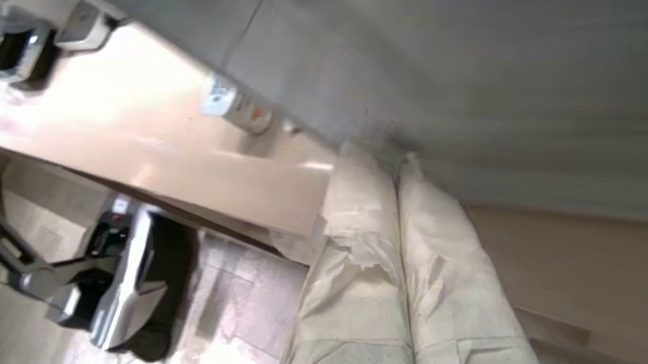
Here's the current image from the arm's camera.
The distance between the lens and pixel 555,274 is 39 cm.
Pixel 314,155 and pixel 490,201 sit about 21 cm from each other.
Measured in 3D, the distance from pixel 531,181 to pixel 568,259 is 6 cm.
